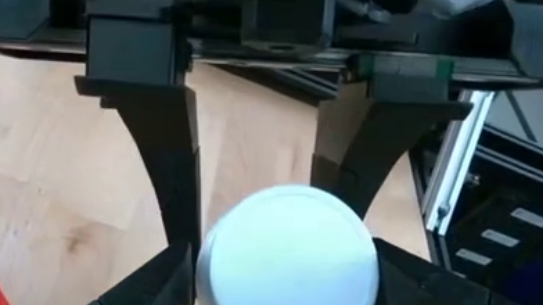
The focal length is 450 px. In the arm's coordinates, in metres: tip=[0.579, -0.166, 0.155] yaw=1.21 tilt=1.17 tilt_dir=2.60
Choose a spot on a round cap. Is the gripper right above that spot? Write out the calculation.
Round cap: at (288, 266)
Where the gripper would land: (274, 253)
Error right in the image ≈ -0.002 m
Error up in the image ≈ -0.011 m
Image right, in the arm's axes = (cos(yaw), sin(yaw)) = (cos(1.21), sin(1.21)) = (0.353, 0.936)
Image up, in the arm's axes = (-sin(yaw), cos(yaw)) = (-0.936, 0.353)
Move = error right × image right + error up × image up = -0.002 × (0.353, 0.936) + (-0.011) × (-0.936, 0.353) = (0.010, -0.006) m
Target = tip + move = (0.579, -0.166) + (0.010, -0.006) = (0.589, -0.172) m
Length of the move = √(0.010² + (-0.006)²) = 0.012 m
Lined up (within 0.02 m)? 0.012 < 0.02, so yes
